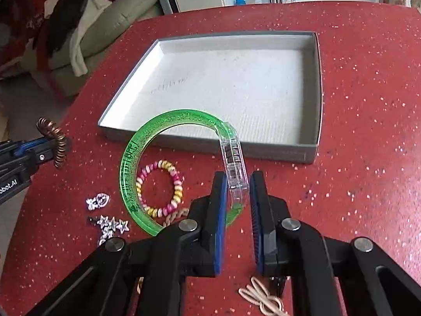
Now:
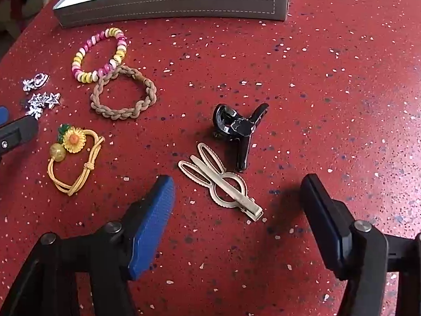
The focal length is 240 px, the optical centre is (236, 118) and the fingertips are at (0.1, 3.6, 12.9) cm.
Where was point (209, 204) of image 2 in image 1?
[259, 314]
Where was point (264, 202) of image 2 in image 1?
[291, 311]
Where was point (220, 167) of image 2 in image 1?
[266, 293]
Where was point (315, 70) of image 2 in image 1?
[334, 216]
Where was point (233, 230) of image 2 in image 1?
out of view
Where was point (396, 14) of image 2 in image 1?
[409, 129]
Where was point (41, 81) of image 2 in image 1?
[103, 201]
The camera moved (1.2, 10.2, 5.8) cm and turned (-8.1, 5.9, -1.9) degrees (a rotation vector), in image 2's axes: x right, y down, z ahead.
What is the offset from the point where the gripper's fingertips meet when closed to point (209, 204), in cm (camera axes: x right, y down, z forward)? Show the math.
In image 1: (259, 314)
Lens distortion: too large to triangulate
Estimated depth ≈ 12.4 cm
Right of the camera ≈ -1.4 cm
Down from the camera ≈ 4.7 cm
Offset = (right, down, depth) − fingertips = (-1.4, 4.7, 12.4) − (0.1, 3.6, 12.9) = (-1.5, 1.1, -0.5) cm
If I closed now, would that point be between the fingertips? yes
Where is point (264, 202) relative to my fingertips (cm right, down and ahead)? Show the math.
In image 1: (291, 311)
Lens distortion: too large to triangulate
Estimated depth ≈ 12.2 cm
Right of the camera ≈ 1.5 cm
Down from the camera ≈ 4.4 cm
Offset = (right, down, depth) − fingertips = (1.5, 4.4, 12.2) − (0.1, 3.6, 12.9) = (1.4, 0.8, -0.7) cm
If I closed now, would that point be between the fingertips? yes
